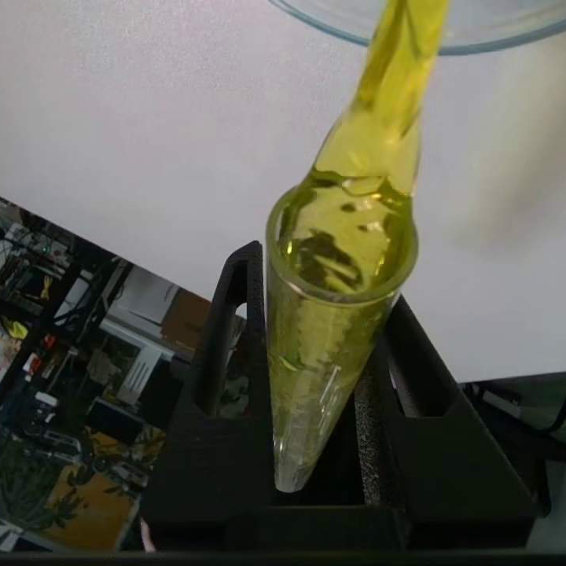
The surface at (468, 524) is eleven centimetres above the tabletop.
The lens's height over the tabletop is twelve centimetres.
